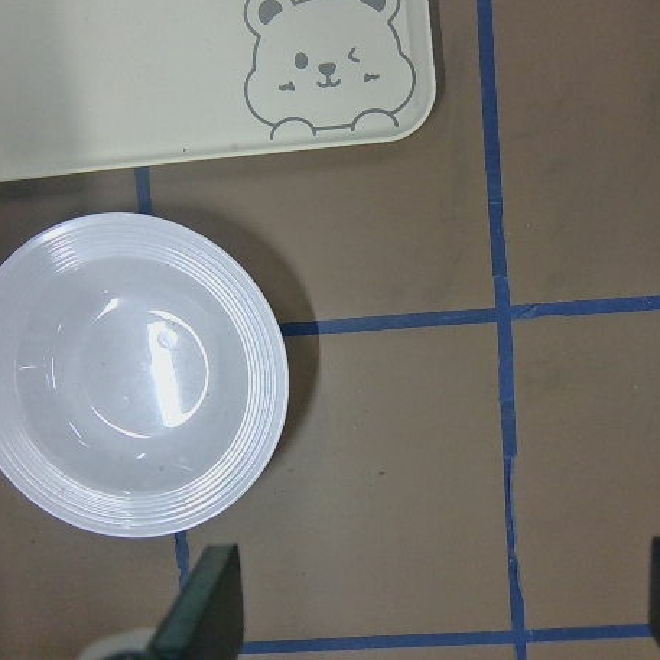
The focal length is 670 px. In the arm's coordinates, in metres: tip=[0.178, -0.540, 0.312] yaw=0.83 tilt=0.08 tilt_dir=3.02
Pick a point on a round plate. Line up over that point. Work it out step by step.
Round plate: at (126, 374)
Going straight down, the gripper lands at: (431, 374)
Gap right in the picture ≈ -0.218 m
Gap up in the picture ≈ 0.005 m
Picture right, in the arm's axes = (cos(yaw), sin(yaw)) = (cos(0.83), sin(0.83)) = (0.675, 0.738)
Picture up, in the arm's axes = (-sin(yaw), cos(yaw)) = (-0.738, 0.675)
Move = gap right · picture right + gap up · picture up = -0.218 · (0.675, 0.738) + 0.005 · (-0.738, 0.675) = (-0.151, -0.158) m
Goal = tip + move = (0.178, -0.540) + (-0.151, -0.158) = (0.027, -0.698) m
Distance to move = √((-0.151)² + (-0.158)²) = 0.219 m
Lined up to begin with (within 0.02 m)? 0.219 ≥ 0.02, so no
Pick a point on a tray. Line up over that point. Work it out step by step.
Tray: at (65, 71)
Going straight down, the gripper lands at: (431, 374)
Gap right in the picture ≈ -0.245 m
Gap up in the picture ≈ 0.216 m
Picture right, in the arm's axes = (cos(yaw), sin(yaw)) = (cos(0.83), sin(0.83)) = (0.675, 0.738)
Picture up, in the arm's axes = (-sin(yaw), cos(yaw)) = (-0.738, 0.675)
Move = gap right · picture right + gap up · picture up = -0.245 · (0.675, 0.738) + 0.216 · (-0.738, 0.675) = (-0.325, -0.035) m
Goal = tip + move = (0.178, -0.540) + (-0.325, -0.035) = (-0.147, -0.575) m
Distance to move = √((-0.325)² + (-0.035)²) = 0.327 m
Lined up to begin with (within 0.02 m)? 0.327 ≥ 0.02, so no
